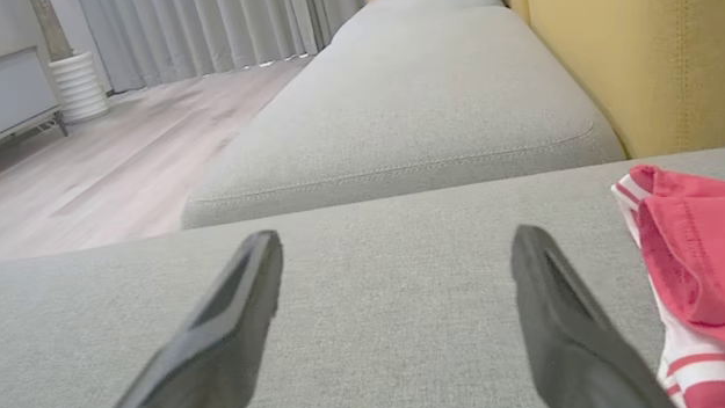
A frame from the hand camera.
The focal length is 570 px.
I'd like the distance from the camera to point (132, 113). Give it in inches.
130.1 inches
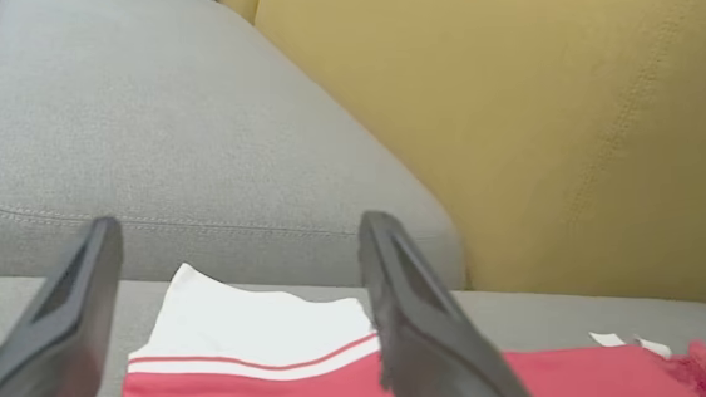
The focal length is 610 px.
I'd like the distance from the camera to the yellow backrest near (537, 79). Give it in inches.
27.6 inches
